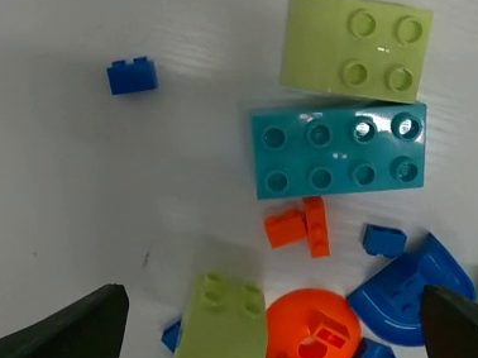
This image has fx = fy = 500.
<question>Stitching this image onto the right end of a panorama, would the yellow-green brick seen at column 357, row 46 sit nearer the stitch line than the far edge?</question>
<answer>no</answer>
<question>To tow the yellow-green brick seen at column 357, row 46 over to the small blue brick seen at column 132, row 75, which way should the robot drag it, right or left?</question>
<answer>left</answer>
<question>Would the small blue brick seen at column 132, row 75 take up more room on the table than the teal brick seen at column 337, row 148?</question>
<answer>no</answer>
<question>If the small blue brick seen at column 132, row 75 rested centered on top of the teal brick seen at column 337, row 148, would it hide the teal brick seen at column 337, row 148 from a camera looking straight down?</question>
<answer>no</answer>
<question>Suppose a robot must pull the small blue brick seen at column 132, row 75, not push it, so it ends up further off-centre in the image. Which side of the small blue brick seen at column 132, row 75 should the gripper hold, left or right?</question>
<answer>left</answer>
